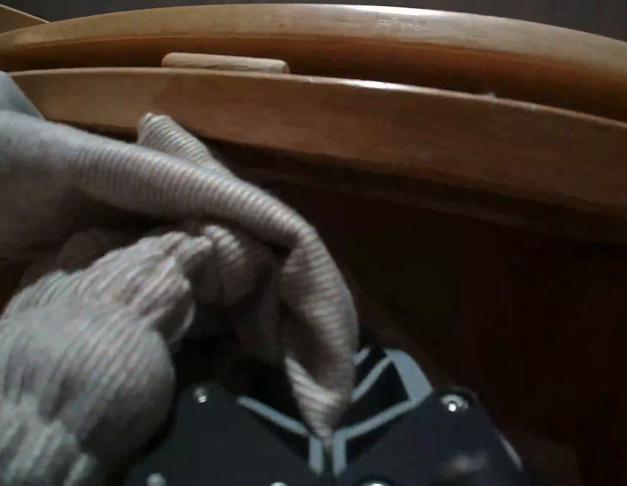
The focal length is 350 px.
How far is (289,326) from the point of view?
82mm

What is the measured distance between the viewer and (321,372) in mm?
78

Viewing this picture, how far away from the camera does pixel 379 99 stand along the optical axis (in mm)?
81

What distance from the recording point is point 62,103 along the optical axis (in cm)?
11.3

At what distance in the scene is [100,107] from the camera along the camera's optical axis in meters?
0.107

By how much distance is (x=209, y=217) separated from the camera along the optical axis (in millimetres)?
76

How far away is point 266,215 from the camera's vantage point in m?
0.075

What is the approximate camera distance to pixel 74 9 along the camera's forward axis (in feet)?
3.608

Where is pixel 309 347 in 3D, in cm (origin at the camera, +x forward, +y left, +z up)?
(8.0, 0.1, -2.4)

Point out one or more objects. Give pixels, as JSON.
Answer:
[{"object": "pants", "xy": [223, 196]}]

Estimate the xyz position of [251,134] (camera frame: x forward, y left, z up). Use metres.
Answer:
(0.091, 0.016, 0.028)
